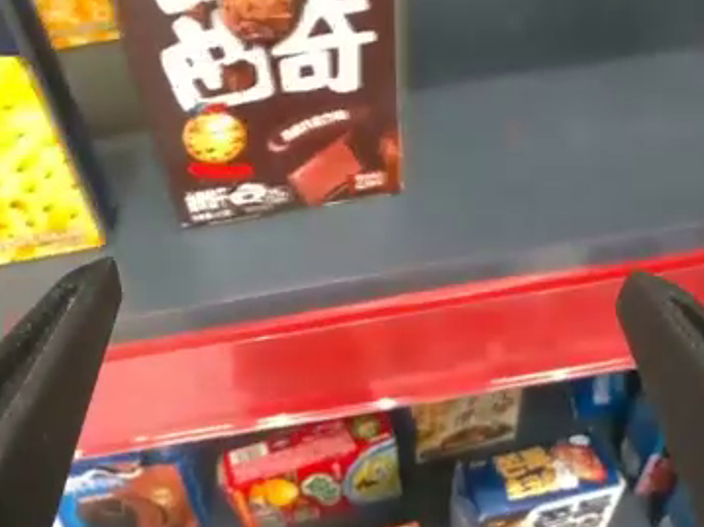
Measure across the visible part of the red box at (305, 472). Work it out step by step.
Physical size: about 13.8 cm
Endpoints: (226, 494), (395, 449)
Size in pixels = sqrt((395 - 226)^2 + (494 - 449)^2) = 175 px
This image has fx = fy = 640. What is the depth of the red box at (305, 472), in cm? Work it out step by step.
Distance from the camera = focal length * physical size / size in pixels = 640 * 13.8 / 175 = 50.5 cm
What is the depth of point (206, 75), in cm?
20.1
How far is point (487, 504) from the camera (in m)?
0.397
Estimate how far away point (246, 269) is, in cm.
22.5
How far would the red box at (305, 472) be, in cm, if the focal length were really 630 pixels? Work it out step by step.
Distance from the camera = focal length * physical size / size in pixels = 630 * 13.8 / 175 = 49.7 cm
